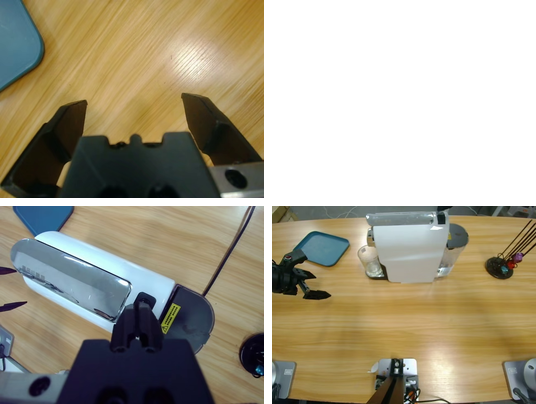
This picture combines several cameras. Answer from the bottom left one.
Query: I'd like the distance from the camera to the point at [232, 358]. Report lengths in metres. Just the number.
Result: 0.318
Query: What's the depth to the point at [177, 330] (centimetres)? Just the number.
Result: 17.7
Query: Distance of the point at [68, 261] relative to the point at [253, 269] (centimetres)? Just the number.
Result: 39.9
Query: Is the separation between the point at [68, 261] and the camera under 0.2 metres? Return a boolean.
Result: True
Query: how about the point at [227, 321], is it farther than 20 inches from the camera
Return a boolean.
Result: False
